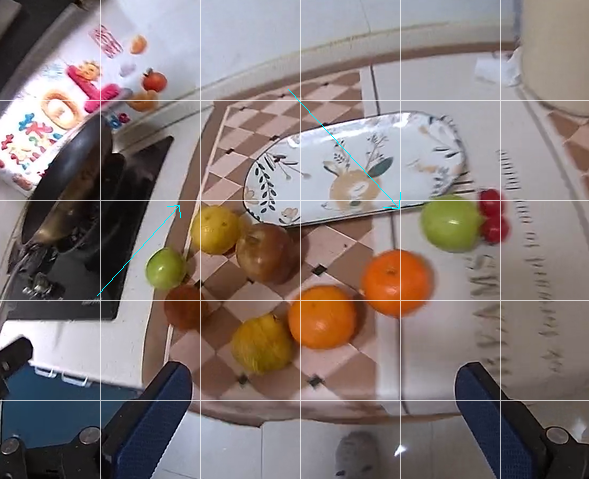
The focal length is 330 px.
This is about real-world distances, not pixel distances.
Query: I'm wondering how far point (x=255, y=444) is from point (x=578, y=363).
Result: 110.1 cm
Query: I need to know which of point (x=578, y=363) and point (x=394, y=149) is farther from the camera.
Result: Point (x=394, y=149)
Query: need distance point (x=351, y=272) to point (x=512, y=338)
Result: 17.4 cm
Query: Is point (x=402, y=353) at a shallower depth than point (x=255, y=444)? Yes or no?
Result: Yes
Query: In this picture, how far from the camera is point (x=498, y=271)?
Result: 27.1 cm
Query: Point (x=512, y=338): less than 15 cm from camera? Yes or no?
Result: No
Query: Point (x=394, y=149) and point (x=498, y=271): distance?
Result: 19.7 cm
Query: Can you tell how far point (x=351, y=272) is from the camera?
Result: 33.5 cm
